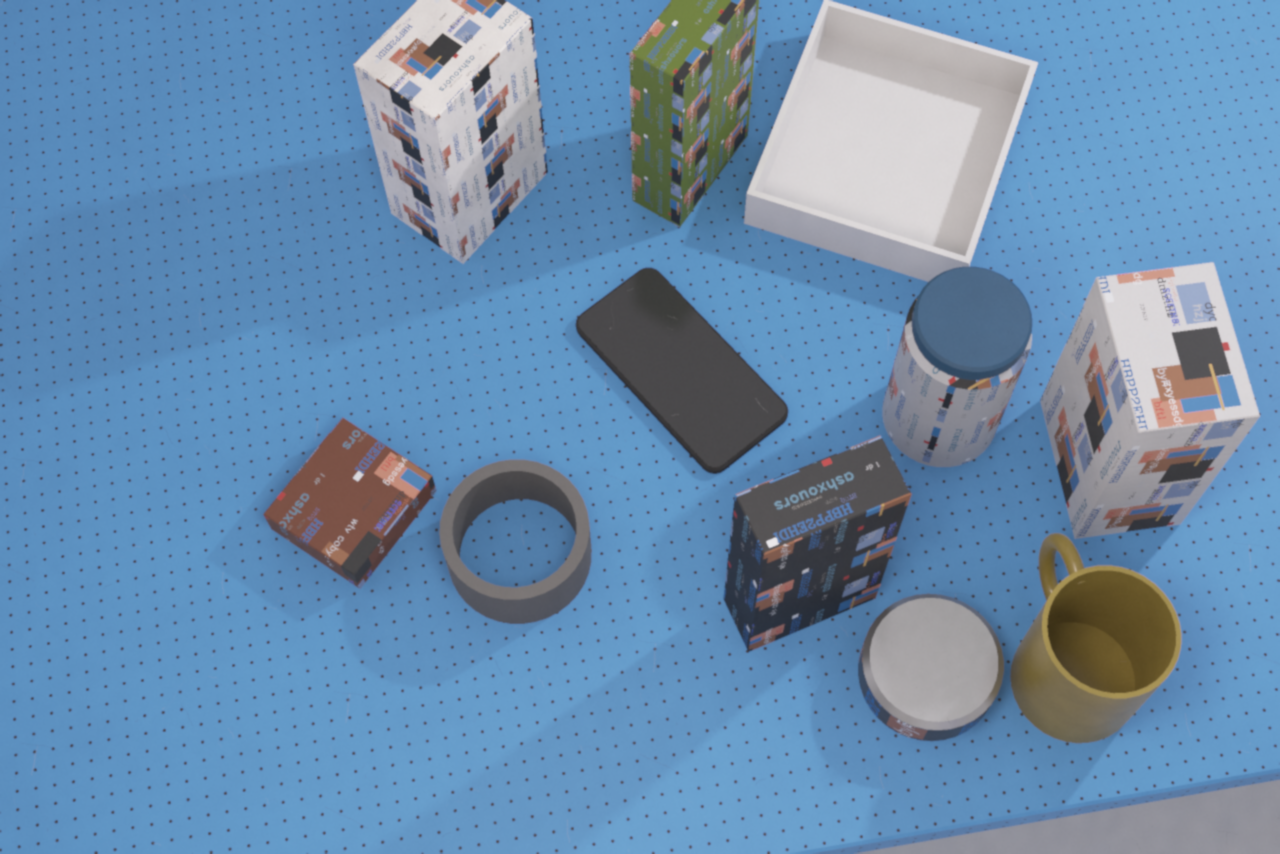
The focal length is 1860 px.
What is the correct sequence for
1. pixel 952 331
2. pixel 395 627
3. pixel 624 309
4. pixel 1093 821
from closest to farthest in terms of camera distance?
pixel 952 331 < pixel 395 627 < pixel 624 309 < pixel 1093 821

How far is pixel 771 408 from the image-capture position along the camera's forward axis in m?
1.212

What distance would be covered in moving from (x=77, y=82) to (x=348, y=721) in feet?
1.693

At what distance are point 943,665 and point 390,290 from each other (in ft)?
1.462

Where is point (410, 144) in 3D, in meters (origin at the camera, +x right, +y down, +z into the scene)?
(-0.143, -0.176, 1.159)

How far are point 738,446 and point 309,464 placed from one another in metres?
0.274

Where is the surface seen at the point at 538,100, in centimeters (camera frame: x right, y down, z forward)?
(-6.6, -21.2, 120.9)

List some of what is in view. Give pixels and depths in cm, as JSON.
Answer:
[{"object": "tray", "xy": [889, 143], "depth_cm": 129.9}, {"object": "can", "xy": [930, 667], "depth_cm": 111.4}]

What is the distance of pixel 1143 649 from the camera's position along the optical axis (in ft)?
3.666

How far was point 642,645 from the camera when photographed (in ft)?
3.796

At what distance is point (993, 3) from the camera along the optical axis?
1349 millimetres

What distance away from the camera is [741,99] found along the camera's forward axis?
1.243m

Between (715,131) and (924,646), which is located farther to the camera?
(715,131)

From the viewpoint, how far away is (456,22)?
44.47 inches

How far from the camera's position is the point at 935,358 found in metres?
1.078

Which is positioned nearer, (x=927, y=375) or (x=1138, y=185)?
(x=927, y=375)

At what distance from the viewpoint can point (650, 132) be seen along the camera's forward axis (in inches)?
46.84

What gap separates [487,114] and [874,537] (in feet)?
1.181
